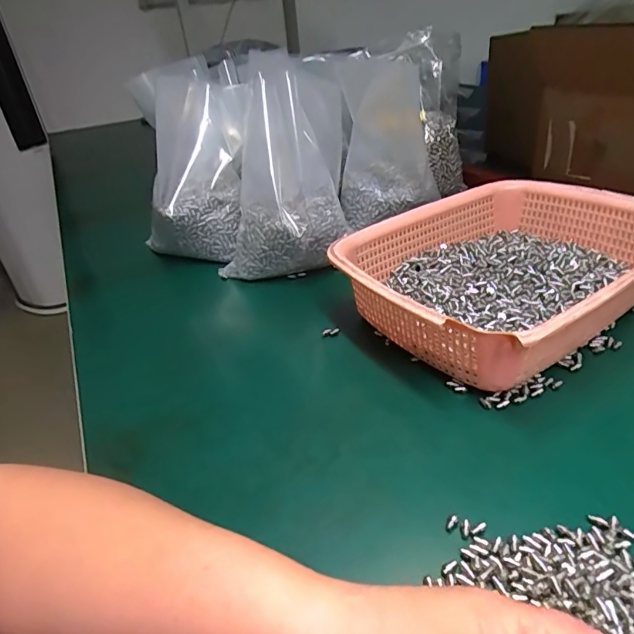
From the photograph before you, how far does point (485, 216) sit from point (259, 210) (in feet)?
0.856

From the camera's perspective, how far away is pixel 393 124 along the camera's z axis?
0.581 meters

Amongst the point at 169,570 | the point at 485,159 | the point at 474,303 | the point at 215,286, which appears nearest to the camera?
the point at 169,570

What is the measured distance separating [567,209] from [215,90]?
0.436 metres

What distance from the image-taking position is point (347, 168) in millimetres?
583

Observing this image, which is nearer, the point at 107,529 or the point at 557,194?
the point at 107,529

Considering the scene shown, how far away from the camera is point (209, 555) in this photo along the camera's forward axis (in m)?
0.202

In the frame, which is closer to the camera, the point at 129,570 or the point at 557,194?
the point at 129,570

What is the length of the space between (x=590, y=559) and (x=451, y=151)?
21.57 inches

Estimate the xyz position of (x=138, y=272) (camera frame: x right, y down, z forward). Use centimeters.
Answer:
(-24.6, -6.1, 64.1)

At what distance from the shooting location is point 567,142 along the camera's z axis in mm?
623

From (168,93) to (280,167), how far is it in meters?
0.149

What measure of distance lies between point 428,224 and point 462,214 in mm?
54

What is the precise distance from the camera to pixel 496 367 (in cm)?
32.9

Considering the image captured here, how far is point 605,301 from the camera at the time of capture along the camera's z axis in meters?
0.323

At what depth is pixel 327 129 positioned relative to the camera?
52.2cm

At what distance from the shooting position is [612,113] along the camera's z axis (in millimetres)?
555

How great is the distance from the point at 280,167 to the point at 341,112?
0.333 feet

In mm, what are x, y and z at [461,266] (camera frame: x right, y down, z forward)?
(145, -50, 467)

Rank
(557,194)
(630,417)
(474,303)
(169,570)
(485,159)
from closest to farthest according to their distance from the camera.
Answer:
(169,570) → (630,417) → (474,303) → (557,194) → (485,159)

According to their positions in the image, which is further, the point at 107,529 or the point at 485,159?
the point at 485,159

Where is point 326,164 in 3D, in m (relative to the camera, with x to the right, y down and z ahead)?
(0.011, -0.176, 0.537)

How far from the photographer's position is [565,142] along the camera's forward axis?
625 millimetres
